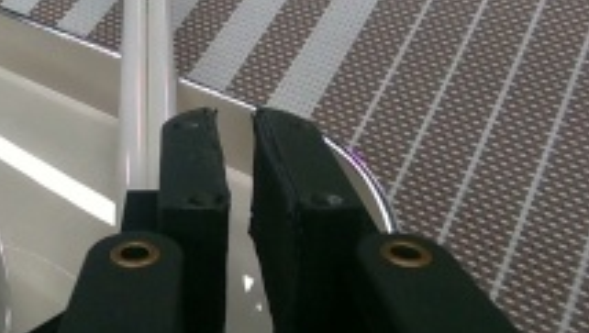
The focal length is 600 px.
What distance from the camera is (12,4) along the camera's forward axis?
6.62 inches

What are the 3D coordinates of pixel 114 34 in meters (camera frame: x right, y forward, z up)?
(-0.051, 0.162, 0.037)

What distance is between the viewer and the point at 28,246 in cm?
13.1

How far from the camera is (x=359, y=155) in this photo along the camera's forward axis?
0.145m

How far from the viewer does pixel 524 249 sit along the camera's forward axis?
13.5 centimetres

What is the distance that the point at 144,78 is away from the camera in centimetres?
12.9

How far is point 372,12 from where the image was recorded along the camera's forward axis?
16.6cm

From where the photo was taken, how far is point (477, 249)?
0.441 feet

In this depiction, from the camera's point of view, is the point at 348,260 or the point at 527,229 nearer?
the point at 348,260

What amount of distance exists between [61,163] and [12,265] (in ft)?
0.088

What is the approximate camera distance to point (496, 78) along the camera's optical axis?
15.6cm

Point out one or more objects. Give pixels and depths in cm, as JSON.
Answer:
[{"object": "square plate", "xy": [59, 64], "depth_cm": 14.4}]

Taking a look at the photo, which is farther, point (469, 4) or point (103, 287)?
point (469, 4)

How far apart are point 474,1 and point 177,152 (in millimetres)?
112

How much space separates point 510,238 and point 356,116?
0.139 feet

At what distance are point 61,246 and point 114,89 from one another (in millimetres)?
39

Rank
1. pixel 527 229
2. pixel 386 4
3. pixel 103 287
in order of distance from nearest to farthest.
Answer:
pixel 103 287 < pixel 527 229 < pixel 386 4

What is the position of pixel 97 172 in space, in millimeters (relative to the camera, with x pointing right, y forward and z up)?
(-47, 139, -2)
